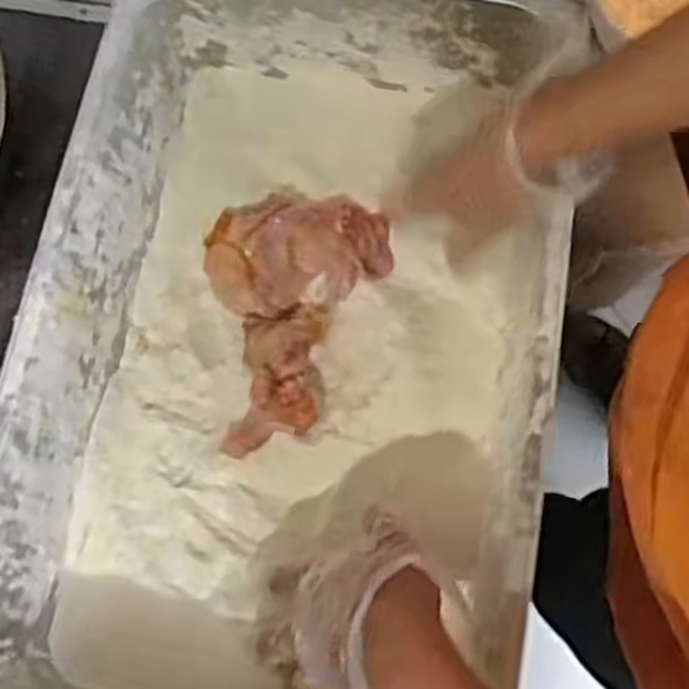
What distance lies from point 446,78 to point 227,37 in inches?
6.96

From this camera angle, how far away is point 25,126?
0.76 meters

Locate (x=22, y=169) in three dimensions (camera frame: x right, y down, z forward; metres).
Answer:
(-0.276, -0.152, 0.763)

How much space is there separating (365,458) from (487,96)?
296 millimetres

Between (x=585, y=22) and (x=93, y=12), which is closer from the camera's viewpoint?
(x=585, y=22)

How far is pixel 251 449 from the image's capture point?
2.146 feet

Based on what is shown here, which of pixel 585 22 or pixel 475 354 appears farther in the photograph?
pixel 475 354

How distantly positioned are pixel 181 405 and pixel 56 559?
0.13m

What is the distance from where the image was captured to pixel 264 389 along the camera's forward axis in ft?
2.13

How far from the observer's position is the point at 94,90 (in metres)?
0.59

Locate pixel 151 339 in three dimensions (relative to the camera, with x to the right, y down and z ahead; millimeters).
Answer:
(-147, -6, 691)

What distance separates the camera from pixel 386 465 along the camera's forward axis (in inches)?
25.53

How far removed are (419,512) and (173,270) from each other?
26.5 centimetres

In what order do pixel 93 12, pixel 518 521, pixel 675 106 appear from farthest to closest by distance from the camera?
pixel 93 12, pixel 518 521, pixel 675 106

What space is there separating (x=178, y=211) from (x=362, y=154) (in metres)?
0.15

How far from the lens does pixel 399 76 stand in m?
0.69

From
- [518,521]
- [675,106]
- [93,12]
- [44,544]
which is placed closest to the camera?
[675,106]

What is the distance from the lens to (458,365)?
2.136 feet

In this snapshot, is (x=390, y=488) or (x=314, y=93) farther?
(x=314, y=93)

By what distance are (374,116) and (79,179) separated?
0.25 m

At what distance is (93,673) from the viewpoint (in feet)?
2.10

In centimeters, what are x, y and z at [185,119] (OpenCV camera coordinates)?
(-12.8, -18.2, 70.0)

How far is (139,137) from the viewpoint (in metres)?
0.64
